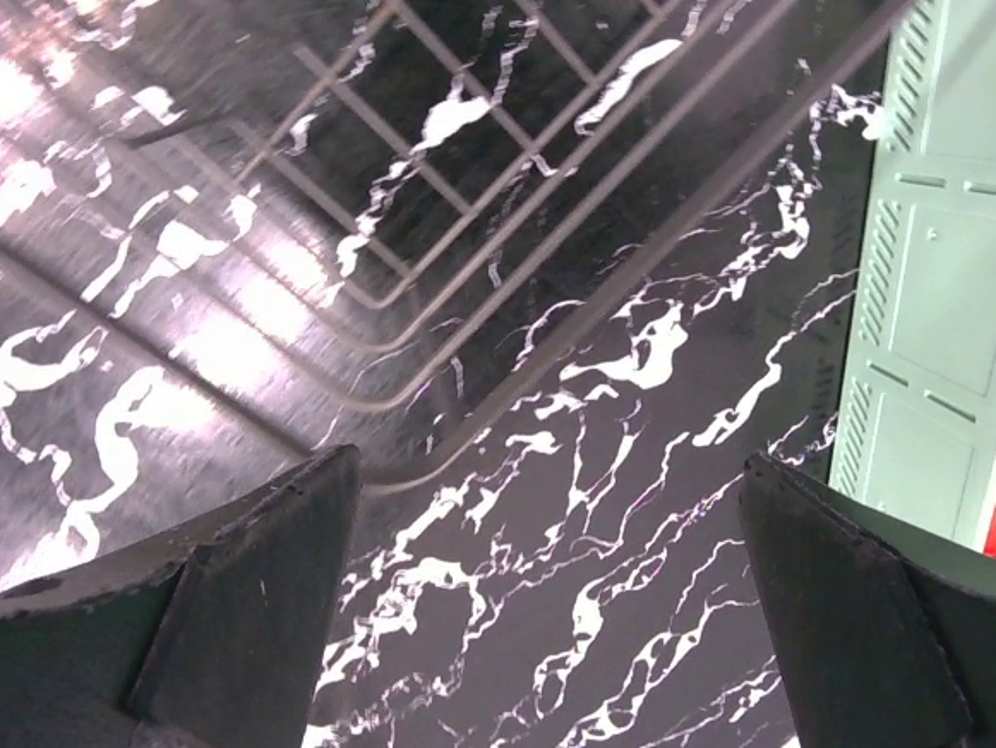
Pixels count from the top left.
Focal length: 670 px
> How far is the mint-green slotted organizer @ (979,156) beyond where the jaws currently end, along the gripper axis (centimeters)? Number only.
12.4
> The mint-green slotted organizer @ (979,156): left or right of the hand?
right
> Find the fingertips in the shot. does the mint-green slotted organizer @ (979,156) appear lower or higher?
higher
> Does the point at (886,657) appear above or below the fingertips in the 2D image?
below
